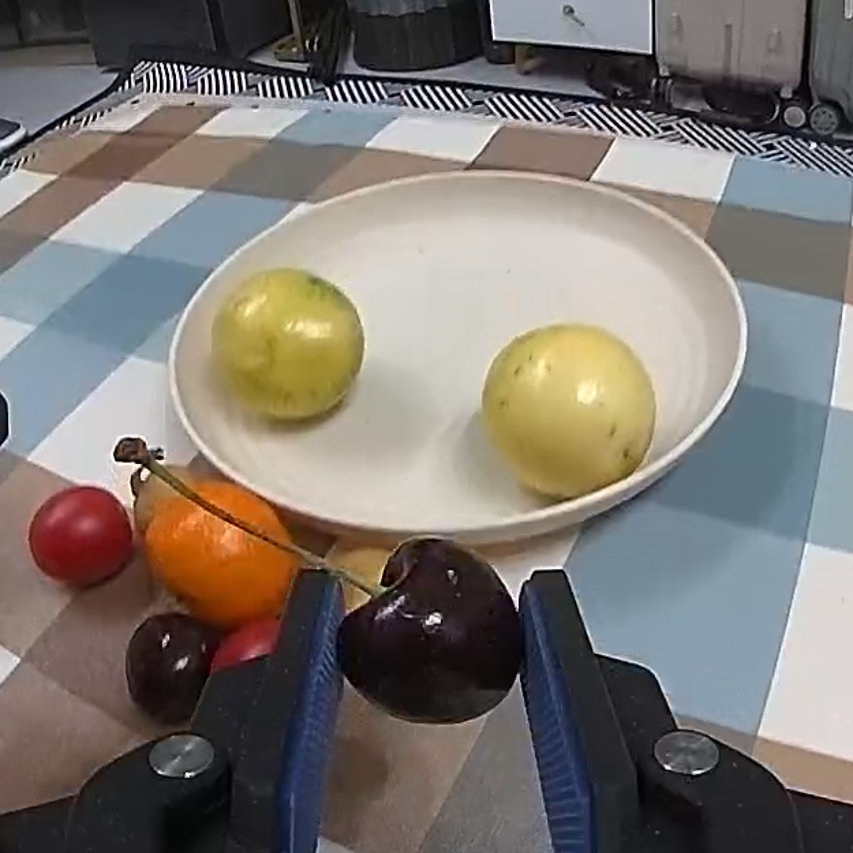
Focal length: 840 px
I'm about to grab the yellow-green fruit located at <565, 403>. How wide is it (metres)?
Something like 0.046 m.
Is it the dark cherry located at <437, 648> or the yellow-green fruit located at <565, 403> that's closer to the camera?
The dark cherry is closer.
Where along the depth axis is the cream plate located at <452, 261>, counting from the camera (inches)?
About 13.7 in.
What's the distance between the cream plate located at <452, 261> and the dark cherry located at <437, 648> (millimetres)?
Approximately 254 mm.
